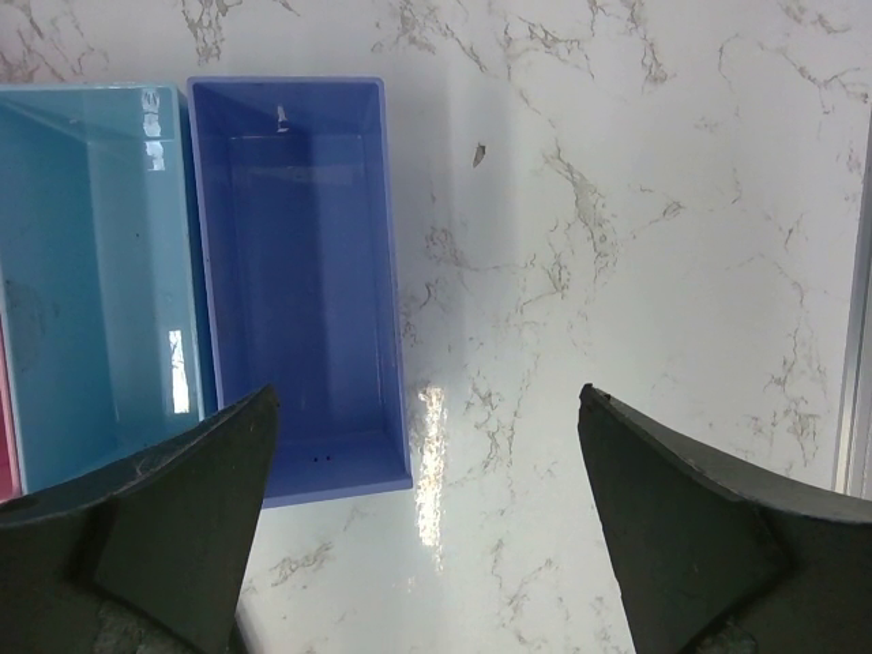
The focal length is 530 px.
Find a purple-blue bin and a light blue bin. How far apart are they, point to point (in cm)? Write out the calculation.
Purple-blue bin: pixel (289, 149), depth ≈ 27.3 cm
Light blue bin: pixel (101, 305), depth ≈ 27.2 cm
Difference across the image ≈ 12.6 cm
Depth difference = 27.3 - 27.2 = 0.1 cm
Straight-line distance = sqrt(difference across the image^2 + depth difference^2) = sqrt(12.6^2 + 0.1^2) = 12.6 cm
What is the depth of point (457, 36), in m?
0.279
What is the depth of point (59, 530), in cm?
6.3
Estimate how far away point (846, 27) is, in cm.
29.4
